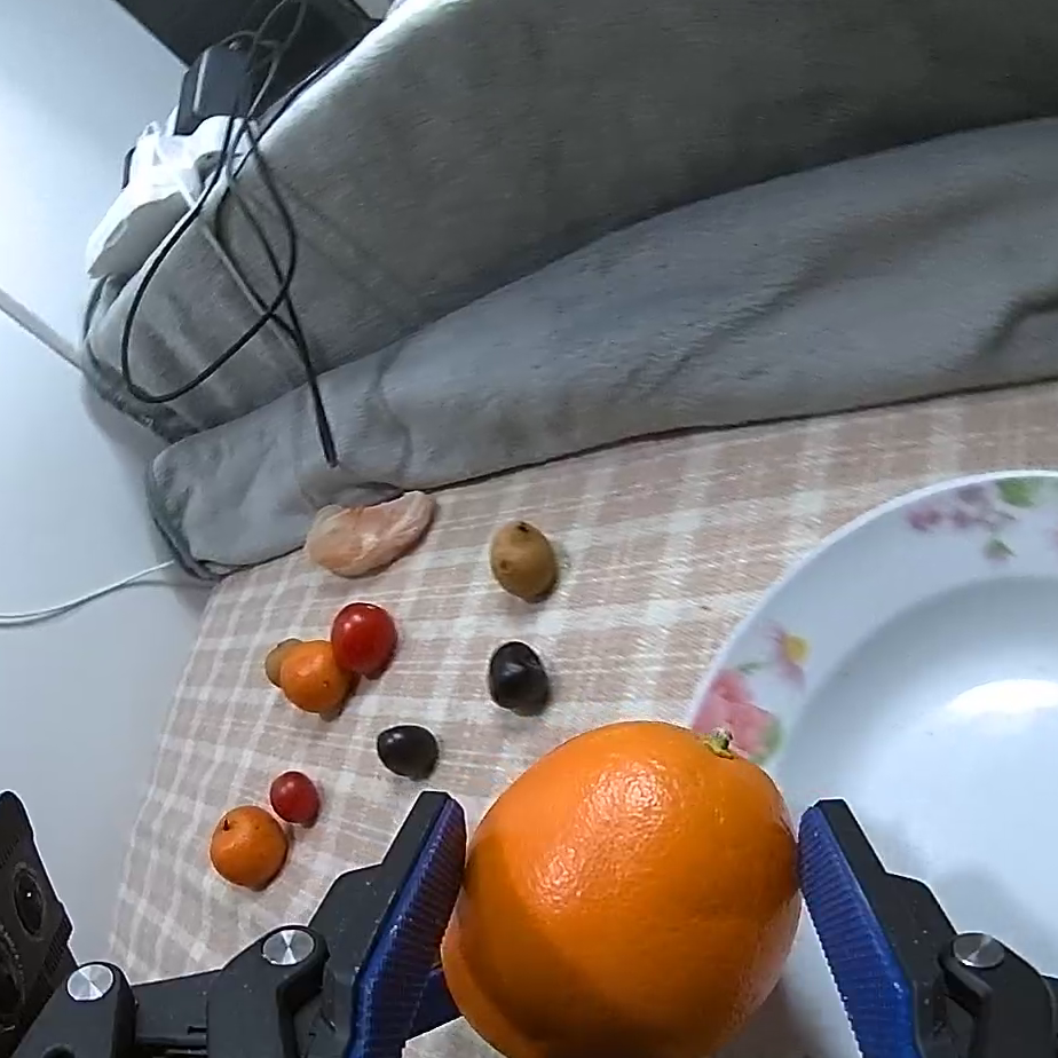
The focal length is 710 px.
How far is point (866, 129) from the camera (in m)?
0.191
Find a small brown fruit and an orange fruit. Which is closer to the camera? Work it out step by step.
Small brown fruit: pixel (520, 546), depth ≈ 27.3 cm
Orange fruit: pixel (622, 923), depth ≈ 10.8 cm
Depths: 10.8 < 27.3
Closer: orange fruit
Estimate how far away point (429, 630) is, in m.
0.318
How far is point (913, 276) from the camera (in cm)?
20.6
